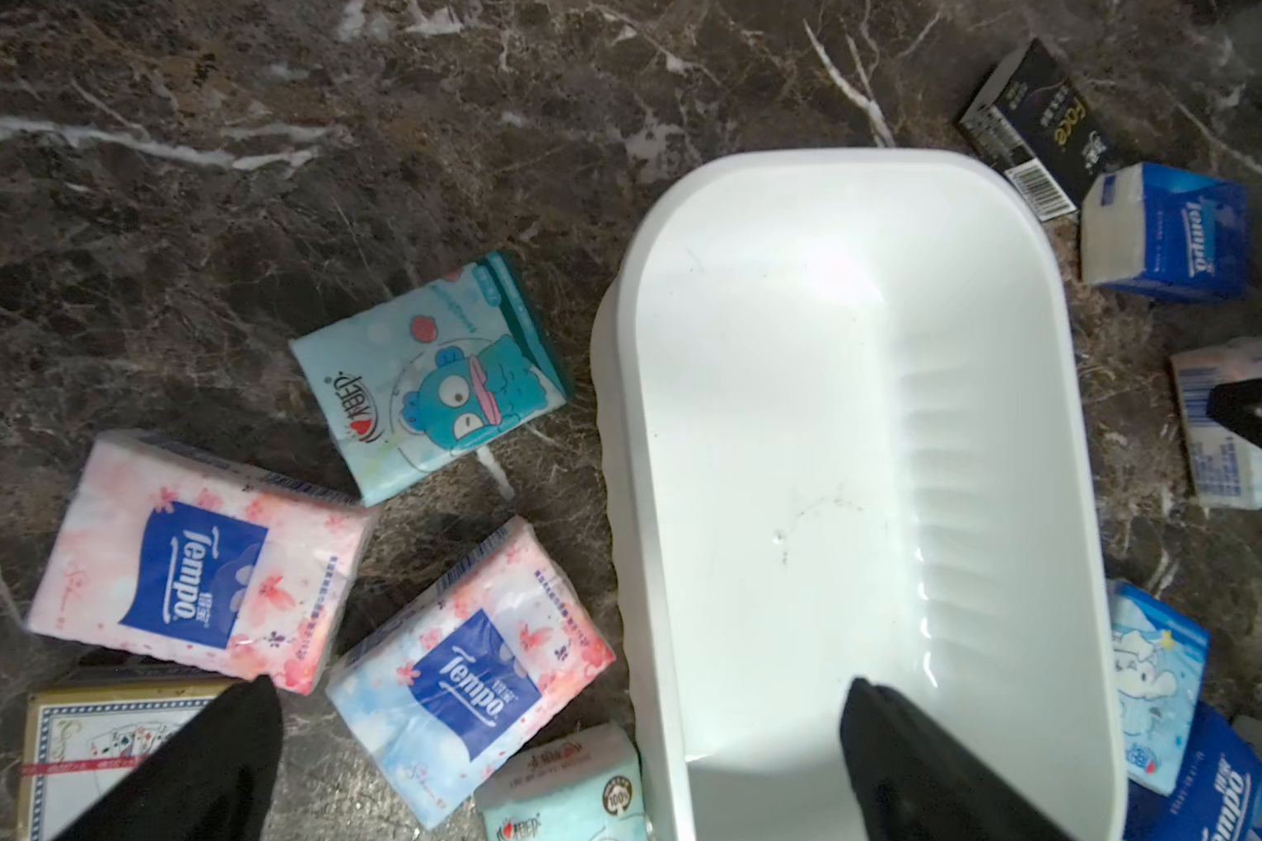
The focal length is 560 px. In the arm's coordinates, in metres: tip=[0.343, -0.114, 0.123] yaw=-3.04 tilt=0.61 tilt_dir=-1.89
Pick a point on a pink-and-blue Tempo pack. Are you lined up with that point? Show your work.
Pink-and-blue Tempo pack: pixel (473, 670)
Spot straight below the gripper: (502, 593)
Error right in the picture ≈ -0.009 m
Error up in the picture ≈ -0.021 m
Picture right, in the arm's axes = (cos(yaw), sin(yaw)) = (cos(-3.04), sin(-3.04)) = (-0.995, -0.101)
Picture up, in the arm's axes = (-sin(yaw), cos(yaw)) = (0.101, -0.995)
Move = error right × picture right + error up × picture up = -0.009 × (-0.995, -0.101) + (-0.021) × (0.101, -0.995) = (0.007, 0.022) m
New position = tip + move = (0.343, -0.114) + (0.007, 0.022) = (0.350, -0.092) m
Length of the move = √(0.007² + 0.022²) = 0.023 m
Lined up (within 0.02 m)? 0.023 ≥ 0.02, so no
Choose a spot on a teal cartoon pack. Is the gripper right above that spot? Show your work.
Teal cartoon pack: pixel (429, 376)
Spot straight below the gripper: (502, 593)
Error right in the picture ≈ -0.023 m
Error up in the picture ≈ 0.063 m
Picture right, in the arm's axes = (cos(yaw), sin(yaw)) = (cos(-3.04), sin(-3.04)) = (-0.995, -0.101)
Picture up, in the arm's axes = (-sin(yaw), cos(yaw)) = (0.101, -0.995)
Move = error right × picture right + error up × picture up = -0.023 × (-0.995, -0.101) + 0.063 × (0.101, -0.995) = (0.029, -0.060) m
New position = tip + move = (0.343, -0.114) + (0.029, -0.060) = (0.372, -0.174) m
Length of the move = √(0.029² + (-0.060)²) = 0.067 m
Lined up (within 0.02 m)? 0.067 ≥ 0.02, so no
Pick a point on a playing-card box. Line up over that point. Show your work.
Playing-card box: pixel (79, 740)
Spot straight below the gripper: (502, 593)
Error right in the picture ≈ -0.114 m
Error up in the picture ≈ -0.033 m
Picture right, in the arm's axes = (cos(yaw), sin(yaw)) = (cos(-3.04), sin(-3.04)) = (-0.995, -0.101)
Picture up, in the arm's axes = (-sin(yaw), cos(yaw)) = (0.101, -0.995)
Move = error right × picture right + error up × picture up = -0.114 × (-0.995, -0.101) + (-0.033) × (0.101, -0.995) = (0.110, 0.044) m
New position = tip + move = (0.343, -0.114) + (0.110, 0.044) = (0.453, -0.070) m
Length of the move = √(0.110² + 0.044²) = 0.118 m
Lined up before moving (within 0.02 m)? 0.118 ≥ 0.02, so no
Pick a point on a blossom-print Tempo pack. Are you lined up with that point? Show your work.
Blossom-print Tempo pack: pixel (198, 558)
Spot straight below the gripper: (502, 593)
Error right in the picture ≈ -0.083 m
Error up in the picture ≈ 0.014 m
Picture right, in the arm's axes = (cos(yaw), sin(yaw)) = (cos(-3.04), sin(-3.04)) = (-0.995, -0.101)
Picture up, in the arm's axes = (-sin(yaw), cos(yaw)) = (0.101, -0.995)
Move = error right × picture right + error up × picture up = -0.083 × (-0.995, -0.101) + 0.014 × (0.101, -0.995) = (0.084, -0.006) m
New position = tip + move = (0.343, -0.114) + (0.084, -0.006) = (0.427, -0.120) m
Length of the move = √(0.084² + (-0.006)²) = 0.084 m
Lined up (within 0.02 m)? 0.084 ≥ 0.02, so no
